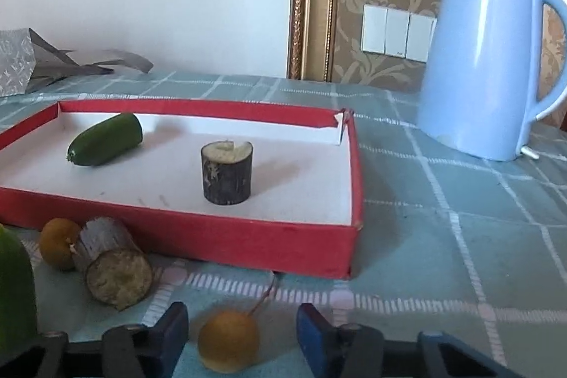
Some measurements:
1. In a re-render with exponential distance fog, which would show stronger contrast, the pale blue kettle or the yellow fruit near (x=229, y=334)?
the yellow fruit
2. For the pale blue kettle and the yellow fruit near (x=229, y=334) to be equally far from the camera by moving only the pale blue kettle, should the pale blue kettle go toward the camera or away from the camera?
toward the camera
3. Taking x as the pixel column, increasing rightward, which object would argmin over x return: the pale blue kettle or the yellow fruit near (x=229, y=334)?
the yellow fruit
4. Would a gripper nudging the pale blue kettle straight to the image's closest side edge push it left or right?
right
